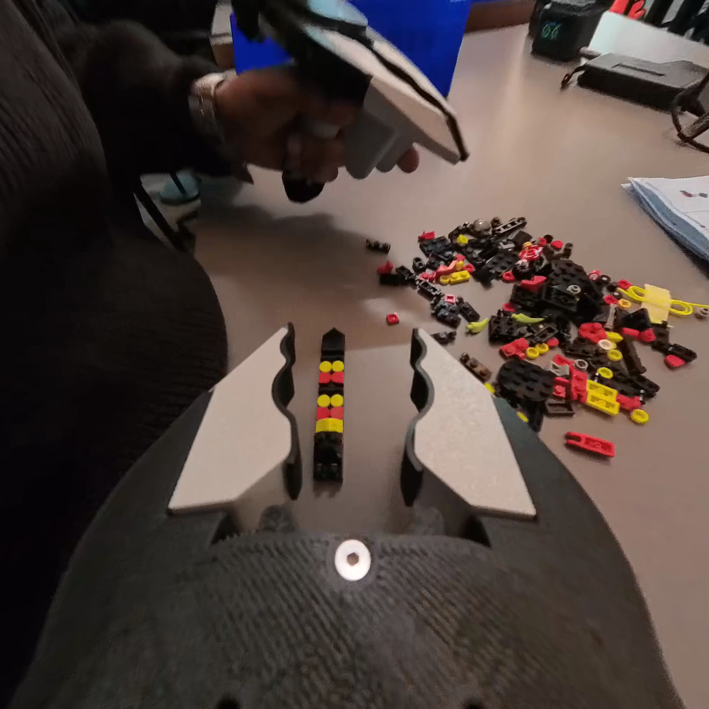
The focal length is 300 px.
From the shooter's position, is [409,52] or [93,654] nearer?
[93,654]

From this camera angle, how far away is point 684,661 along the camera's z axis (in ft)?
0.403

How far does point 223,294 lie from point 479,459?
23.9 cm

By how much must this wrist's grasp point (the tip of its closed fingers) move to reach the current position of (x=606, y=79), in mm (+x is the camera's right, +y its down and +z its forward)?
(331, -346, 238)

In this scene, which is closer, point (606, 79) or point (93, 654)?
point (93, 654)

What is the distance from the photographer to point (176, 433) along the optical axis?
0.077 m

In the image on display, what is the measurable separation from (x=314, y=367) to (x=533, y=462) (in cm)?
15.5

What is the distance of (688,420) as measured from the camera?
6.79 inches

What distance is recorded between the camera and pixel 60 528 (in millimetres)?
129

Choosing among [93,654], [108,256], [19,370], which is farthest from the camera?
[108,256]

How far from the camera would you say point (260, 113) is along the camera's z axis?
218 millimetres

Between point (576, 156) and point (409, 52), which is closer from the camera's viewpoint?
point (576, 156)

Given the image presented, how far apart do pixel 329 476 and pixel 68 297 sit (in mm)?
166

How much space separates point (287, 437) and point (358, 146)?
8.04 inches

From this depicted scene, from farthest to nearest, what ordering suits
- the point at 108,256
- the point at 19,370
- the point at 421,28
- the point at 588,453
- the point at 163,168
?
the point at 421,28 > the point at 163,168 > the point at 108,256 > the point at 588,453 > the point at 19,370

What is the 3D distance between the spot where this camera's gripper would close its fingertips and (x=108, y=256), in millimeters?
168

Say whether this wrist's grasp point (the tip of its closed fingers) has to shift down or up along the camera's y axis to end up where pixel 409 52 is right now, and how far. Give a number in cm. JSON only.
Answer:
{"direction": "up", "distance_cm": 36.4}

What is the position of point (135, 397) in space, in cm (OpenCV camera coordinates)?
(-12.0, 2.3, 16.3)

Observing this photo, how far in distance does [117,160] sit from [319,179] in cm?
18.6

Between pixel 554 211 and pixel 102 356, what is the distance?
36.7cm

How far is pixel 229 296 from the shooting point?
0.814ft

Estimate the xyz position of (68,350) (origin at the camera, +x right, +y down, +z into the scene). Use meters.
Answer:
(-0.141, -0.002, 0.146)

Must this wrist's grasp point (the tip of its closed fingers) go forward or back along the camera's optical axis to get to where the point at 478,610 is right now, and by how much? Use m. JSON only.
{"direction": "back", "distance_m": 0.108}

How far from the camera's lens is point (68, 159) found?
158mm

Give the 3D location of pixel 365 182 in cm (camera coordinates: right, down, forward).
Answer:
(1.2, -18.8, 32.5)

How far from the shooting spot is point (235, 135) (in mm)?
240

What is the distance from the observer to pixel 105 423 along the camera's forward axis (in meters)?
0.150
